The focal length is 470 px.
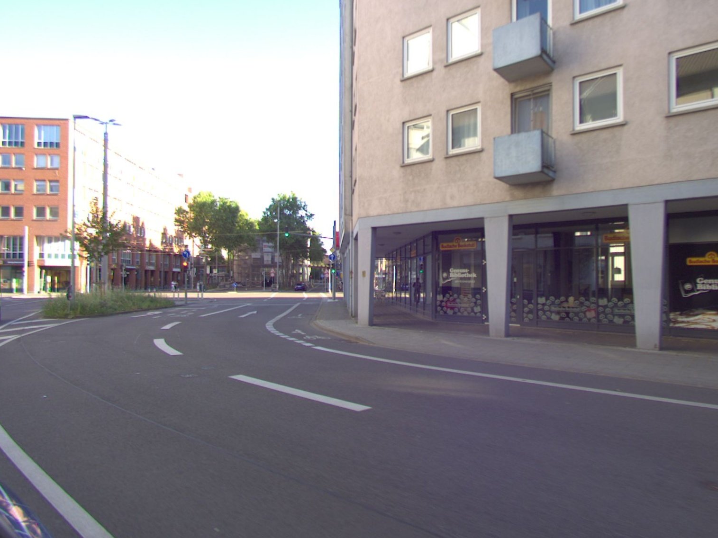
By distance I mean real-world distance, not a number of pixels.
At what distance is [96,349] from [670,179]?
13.8 metres

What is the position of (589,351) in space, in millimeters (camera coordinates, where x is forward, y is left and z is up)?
(10505, -5255, -1824)

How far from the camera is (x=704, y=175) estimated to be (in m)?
9.93

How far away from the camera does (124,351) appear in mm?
11140

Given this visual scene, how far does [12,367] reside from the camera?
8.95 metres

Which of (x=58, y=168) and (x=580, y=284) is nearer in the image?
(x=580, y=284)

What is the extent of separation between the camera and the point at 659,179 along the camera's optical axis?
10.5m

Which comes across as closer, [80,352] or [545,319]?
[80,352]

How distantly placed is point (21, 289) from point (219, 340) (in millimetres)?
65322

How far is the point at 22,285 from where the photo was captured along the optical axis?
64665 millimetres

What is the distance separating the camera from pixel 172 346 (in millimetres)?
11882

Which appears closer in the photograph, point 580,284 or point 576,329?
point 576,329

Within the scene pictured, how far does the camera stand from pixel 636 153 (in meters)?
10.8

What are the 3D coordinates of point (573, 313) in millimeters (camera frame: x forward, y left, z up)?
(14620, -6809, -1374)

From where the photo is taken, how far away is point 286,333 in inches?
628

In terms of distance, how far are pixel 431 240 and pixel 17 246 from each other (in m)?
63.5

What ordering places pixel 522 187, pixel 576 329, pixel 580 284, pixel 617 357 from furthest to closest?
pixel 580 284, pixel 576 329, pixel 522 187, pixel 617 357

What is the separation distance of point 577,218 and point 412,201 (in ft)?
16.9

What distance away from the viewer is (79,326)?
1802 centimetres

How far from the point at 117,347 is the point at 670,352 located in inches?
504

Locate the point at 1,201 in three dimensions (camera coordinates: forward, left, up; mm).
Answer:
(63213, 45667, 8437)

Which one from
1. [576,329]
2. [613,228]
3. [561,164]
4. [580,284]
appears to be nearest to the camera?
[561,164]

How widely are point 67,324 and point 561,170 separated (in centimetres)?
1839
